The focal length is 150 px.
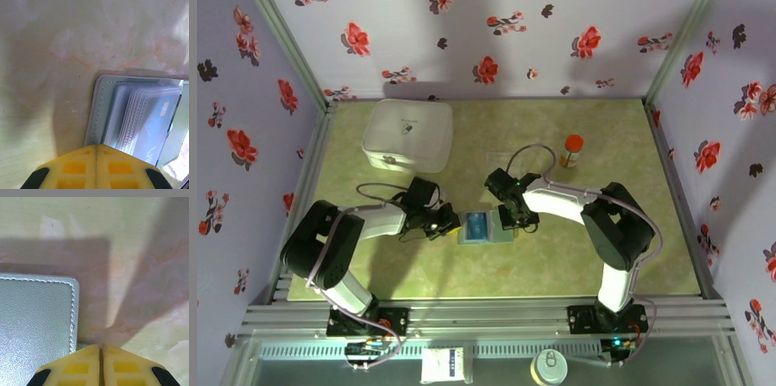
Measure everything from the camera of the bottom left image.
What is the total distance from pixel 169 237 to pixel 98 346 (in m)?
0.073

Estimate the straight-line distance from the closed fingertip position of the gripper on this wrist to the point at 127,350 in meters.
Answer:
0.020

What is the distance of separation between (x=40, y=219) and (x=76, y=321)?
59 millimetres

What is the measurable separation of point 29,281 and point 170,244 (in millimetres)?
82

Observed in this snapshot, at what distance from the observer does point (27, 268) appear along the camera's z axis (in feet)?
0.283

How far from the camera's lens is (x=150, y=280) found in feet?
0.296

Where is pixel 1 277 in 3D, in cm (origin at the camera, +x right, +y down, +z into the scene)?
(-5.1, -0.8, 8.4)

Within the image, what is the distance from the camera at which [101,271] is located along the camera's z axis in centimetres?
8.8

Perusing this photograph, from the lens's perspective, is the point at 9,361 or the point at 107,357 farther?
the point at 9,361

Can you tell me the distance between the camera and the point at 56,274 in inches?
3.45

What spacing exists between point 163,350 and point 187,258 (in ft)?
0.202

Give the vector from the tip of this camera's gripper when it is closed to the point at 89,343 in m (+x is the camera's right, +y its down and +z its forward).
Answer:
(-0.007, -0.003, 0.006)

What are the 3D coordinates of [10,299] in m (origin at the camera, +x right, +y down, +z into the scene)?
(-0.047, 0.004, 0.086)

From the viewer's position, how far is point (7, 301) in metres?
0.086

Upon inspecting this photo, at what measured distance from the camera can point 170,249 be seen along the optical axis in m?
0.086

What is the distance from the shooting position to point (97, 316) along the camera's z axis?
9.5 cm

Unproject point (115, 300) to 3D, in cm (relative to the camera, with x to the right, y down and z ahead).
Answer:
(1.3, 0.5, 9.3)

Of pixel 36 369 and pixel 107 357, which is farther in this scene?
pixel 36 369

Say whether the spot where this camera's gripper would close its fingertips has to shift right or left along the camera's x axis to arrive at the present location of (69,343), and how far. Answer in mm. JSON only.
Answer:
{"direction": "left", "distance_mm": 19}

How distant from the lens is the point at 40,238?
3.26 inches

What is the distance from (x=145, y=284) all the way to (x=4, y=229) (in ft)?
0.272

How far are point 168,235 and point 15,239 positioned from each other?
84 millimetres

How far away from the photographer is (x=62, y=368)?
65 millimetres
